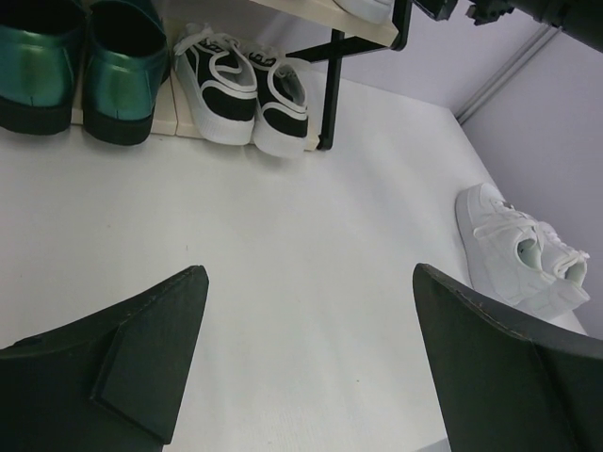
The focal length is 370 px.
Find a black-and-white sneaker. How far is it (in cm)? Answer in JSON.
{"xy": [217, 77], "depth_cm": 45.5}
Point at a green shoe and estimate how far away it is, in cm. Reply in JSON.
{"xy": [128, 56], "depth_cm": 36.5}
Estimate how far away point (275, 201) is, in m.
0.535
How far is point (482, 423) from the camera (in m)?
0.089
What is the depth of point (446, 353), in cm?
11.3
